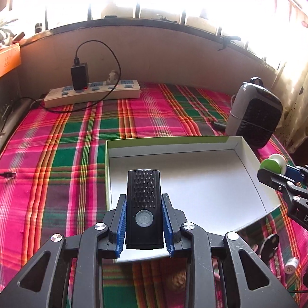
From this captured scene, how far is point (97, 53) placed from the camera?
0.330 metres

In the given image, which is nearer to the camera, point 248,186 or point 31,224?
point 31,224

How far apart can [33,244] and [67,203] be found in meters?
0.075

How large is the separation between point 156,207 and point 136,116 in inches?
8.96

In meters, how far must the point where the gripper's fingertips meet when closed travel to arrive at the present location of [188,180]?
0.094

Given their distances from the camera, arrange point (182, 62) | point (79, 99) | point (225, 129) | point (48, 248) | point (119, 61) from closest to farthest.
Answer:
point (48, 248), point (225, 129), point (79, 99), point (119, 61), point (182, 62)

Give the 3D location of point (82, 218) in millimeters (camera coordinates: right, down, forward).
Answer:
(-84, 76, 144)

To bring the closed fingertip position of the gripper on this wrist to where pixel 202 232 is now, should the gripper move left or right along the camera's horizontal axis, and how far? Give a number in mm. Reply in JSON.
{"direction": "right", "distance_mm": 37}

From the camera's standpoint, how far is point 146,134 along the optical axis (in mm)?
255

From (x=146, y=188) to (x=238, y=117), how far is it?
0.752 feet

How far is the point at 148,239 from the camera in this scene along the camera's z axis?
8.8 cm

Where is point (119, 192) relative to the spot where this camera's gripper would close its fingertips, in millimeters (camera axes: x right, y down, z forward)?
(-34, 7, 46)

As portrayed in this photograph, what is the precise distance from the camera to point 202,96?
429mm

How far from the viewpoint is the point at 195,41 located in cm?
35.3

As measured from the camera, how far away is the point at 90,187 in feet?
0.570

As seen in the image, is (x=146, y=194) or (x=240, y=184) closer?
(x=146, y=194)

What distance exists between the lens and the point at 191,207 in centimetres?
17.4

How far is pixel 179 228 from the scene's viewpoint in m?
0.074

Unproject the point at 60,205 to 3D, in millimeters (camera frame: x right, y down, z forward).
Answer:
(-118, 64, 150)

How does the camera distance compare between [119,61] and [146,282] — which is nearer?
[146,282]

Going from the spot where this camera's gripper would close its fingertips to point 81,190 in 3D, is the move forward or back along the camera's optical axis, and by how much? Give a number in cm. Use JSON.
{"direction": "forward", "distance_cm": 4.1}

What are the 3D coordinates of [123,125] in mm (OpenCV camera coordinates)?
(-57, -54, 266)

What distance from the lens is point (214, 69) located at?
1.421 feet

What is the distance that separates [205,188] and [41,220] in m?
0.228

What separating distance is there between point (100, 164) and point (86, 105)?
0.190 metres

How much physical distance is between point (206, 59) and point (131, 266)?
1.853 feet

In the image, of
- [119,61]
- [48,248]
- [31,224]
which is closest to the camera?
[48,248]
